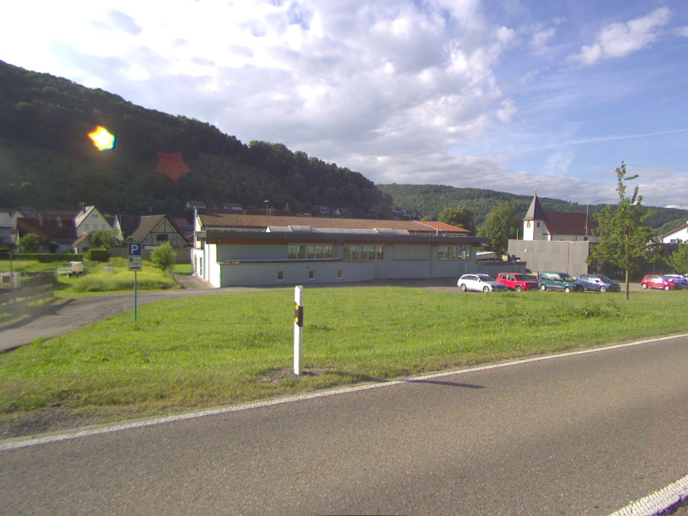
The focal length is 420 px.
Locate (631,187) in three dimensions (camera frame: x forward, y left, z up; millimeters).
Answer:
(22172, -15504, 3670)

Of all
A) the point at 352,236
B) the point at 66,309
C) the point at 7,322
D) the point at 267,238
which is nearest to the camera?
the point at 7,322

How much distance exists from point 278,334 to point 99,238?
8349 centimetres

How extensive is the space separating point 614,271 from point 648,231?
42.8 m

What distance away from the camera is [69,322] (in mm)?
14429

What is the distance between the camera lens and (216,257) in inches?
1583

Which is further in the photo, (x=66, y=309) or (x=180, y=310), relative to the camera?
(x=66, y=309)

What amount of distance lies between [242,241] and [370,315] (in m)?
29.0

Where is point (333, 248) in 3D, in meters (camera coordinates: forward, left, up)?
(44.68, 1.02, 0.98)

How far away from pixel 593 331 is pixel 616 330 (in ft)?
2.48

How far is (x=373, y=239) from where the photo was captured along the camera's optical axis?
46.5 m

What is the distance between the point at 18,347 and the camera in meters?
9.22

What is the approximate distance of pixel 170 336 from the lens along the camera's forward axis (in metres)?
9.95

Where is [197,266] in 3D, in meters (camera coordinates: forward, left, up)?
(53.65, 18.18, -1.01)

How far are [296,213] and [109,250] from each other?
103 feet

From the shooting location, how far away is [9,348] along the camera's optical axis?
9150 millimetres

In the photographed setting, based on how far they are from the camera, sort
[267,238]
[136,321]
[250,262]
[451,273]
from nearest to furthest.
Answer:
1. [136,321]
2. [250,262]
3. [267,238]
4. [451,273]

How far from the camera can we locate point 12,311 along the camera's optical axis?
1779 centimetres

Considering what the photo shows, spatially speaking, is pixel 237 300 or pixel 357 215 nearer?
pixel 237 300

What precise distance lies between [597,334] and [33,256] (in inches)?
3030

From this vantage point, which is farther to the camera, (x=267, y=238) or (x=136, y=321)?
(x=267, y=238)

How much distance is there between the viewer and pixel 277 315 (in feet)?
49.4

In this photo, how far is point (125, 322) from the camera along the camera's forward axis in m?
13.5
